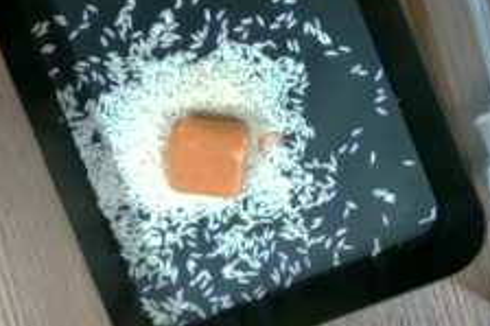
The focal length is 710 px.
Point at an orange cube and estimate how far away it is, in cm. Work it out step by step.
Pixel: (208, 143)
Opposite edges: (202, 192), (212, 116)
Size in pixels = sqrt((212 - 202)^2 + (192 - 116)^2) = 77 px
True size ≈ 3.8 cm
Depth = focal length * true size / size in pixels = 710 * 3.8 / 77 = 35.0 cm
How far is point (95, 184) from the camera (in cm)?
38.5
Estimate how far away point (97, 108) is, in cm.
38.3
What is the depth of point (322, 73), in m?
0.374
